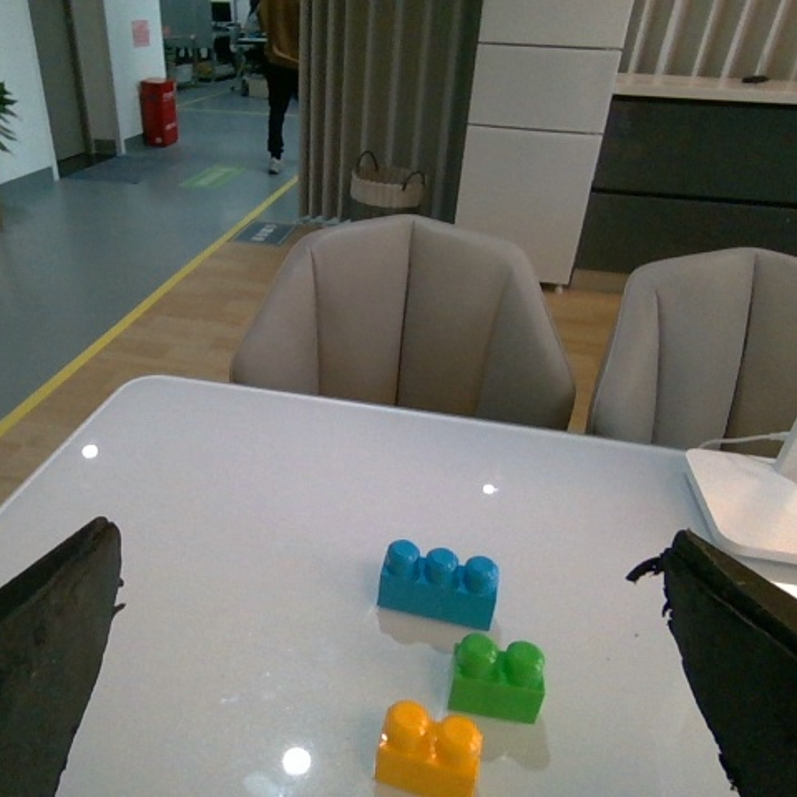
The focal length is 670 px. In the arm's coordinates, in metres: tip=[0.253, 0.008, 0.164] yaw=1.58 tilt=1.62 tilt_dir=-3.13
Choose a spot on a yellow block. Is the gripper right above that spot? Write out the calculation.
Yellow block: at (429, 748)
Spot straight below the gripper: below the picture
Error right in the picture ≈ 0.064 m
Error up in the picture ≈ 0.184 m
Picture right, in the arm's axes = (cos(yaw), sin(yaw)) = (cos(1.58), sin(1.58)) = (-0.009, 1.000)
Picture up, in the arm's axes = (-sin(yaw), cos(yaw)) = (-1.000, -0.009)
Move = error right × picture right + error up × picture up = 0.064 × (-0.009, 1.000) + 0.184 × (-1.000, -0.009) = (-0.185, 0.062) m
Goal = tip + move = (0.253, 0.008) + (-0.185, 0.062) = (0.068, 0.070) m
Length of the move = √((-0.185)² + 0.062²) = 0.195 m
Lined up (within 0.02 m)? 0.195 ≥ 0.02, so no
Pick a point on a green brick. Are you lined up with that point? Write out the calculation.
Green brick: at (497, 678)
Spot straight below the gripper: below the picture
Error right in the picture ≈ 0.119 m
Error up in the picture ≈ 0.240 m
Picture right, in the arm's axes = (cos(yaw), sin(yaw)) = (cos(1.58), sin(1.58)) = (-0.009, 1.000)
Picture up, in the arm's axes = (-sin(yaw), cos(yaw)) = (-1.000, -0.009)
Move = error right × picture right + error up × picture up = 0.119 × (-0.009, 1.000) + 0.240 × (-1.000, -0.009) = (-0.241, 0.117) m
Goal = tip + move = (0.253, 0.008) + (-0.241, 0.117) = (0.012, 0.125) m
Length of the move = √((-0.241)² + 0.117²) = 0.268 m
Lined up (within 0.02 m)? 0.268 ≥ 0.02, so no
